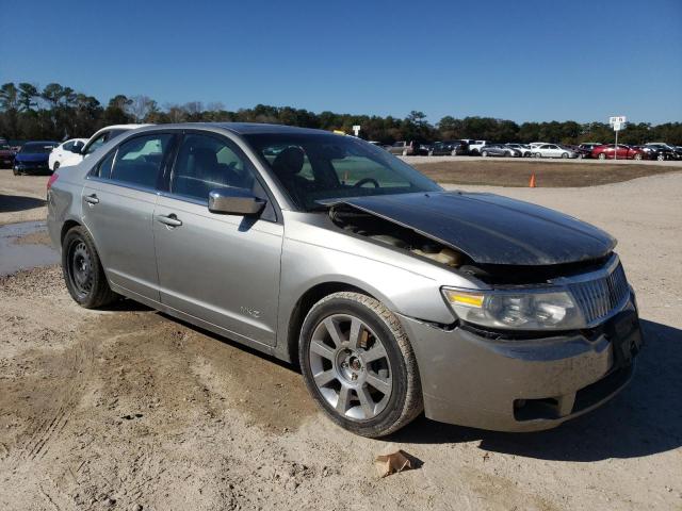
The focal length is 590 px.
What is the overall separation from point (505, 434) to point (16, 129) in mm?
86683

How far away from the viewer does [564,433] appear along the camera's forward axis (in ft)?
10.7

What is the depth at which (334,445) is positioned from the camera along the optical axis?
309cm

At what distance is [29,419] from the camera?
131 inches

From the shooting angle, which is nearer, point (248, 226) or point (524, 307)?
point (524, 307)

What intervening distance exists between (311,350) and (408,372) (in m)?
0.67

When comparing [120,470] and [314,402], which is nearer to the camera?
[120,470]

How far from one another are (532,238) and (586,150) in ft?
190

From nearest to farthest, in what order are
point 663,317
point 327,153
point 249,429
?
point 249,429
point 327,153
point 663,317

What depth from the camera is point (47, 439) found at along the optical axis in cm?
311

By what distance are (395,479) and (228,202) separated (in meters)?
1.76

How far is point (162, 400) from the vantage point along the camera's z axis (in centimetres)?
356

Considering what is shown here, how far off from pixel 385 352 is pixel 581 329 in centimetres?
95

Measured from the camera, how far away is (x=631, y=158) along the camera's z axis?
5147 cm

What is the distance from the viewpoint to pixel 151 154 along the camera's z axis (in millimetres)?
4551

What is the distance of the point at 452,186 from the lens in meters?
21.6

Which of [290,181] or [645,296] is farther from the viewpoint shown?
[645,296]

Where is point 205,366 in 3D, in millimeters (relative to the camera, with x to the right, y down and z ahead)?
(-945, 774, 4078)

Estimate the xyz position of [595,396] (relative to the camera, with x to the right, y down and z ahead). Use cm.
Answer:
(129, 72, 298)

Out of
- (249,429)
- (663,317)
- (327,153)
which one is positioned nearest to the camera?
(249,429)

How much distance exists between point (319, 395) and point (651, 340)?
2.92m

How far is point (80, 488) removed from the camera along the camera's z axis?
8.82 feet

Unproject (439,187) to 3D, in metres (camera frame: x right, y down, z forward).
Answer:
(0.75, -0.51, 4.44)
